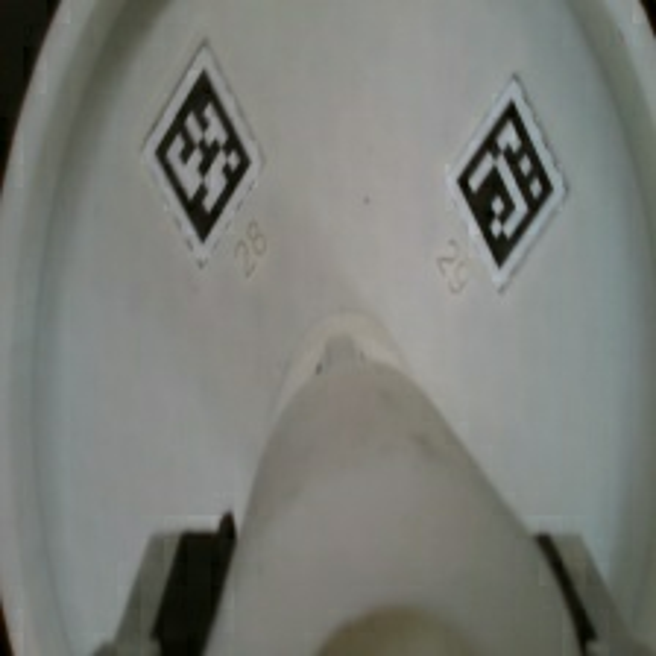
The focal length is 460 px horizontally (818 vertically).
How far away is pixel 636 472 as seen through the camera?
14.1 cm

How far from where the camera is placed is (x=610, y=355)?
13.8 centimetres

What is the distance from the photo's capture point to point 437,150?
0.437ft

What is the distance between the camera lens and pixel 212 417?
14.0 centimetres

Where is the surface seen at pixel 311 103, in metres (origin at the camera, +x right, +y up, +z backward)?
(-0.006, 0.035, -0.133)

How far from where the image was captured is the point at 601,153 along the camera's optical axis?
13.2 centimetres

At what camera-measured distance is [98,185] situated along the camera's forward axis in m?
0.134

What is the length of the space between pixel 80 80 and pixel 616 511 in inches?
6.69

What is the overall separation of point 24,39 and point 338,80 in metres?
0.092

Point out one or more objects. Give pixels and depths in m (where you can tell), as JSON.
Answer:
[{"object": "post", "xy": [376, 470]}, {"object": "disc", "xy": [323, 177], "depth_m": 0.134}]

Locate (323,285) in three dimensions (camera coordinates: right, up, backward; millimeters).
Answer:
(-3, 6, -137)

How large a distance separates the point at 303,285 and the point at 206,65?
4.5 cm

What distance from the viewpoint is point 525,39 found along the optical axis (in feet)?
0.427

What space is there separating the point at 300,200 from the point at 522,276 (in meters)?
0.066

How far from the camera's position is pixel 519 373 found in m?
0.138
